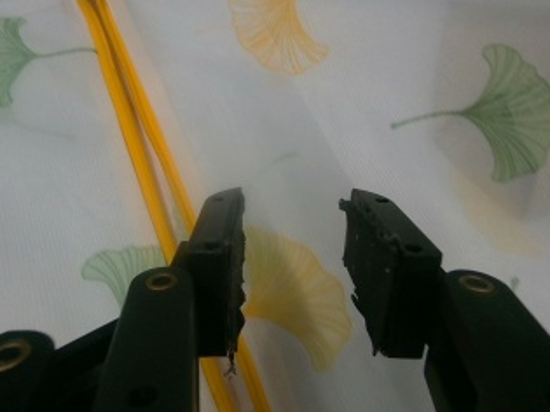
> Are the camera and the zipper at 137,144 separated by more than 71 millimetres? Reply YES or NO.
YES.
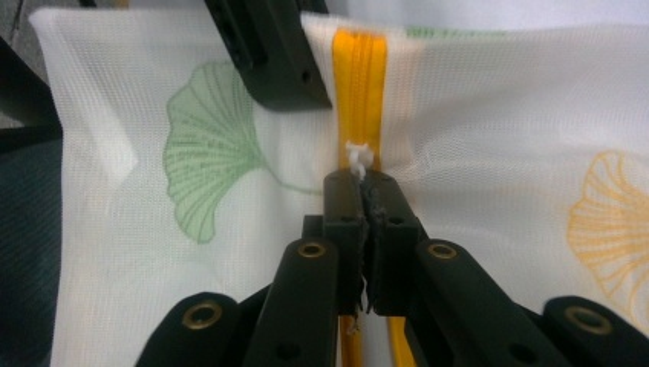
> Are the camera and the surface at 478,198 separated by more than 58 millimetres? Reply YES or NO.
YES.
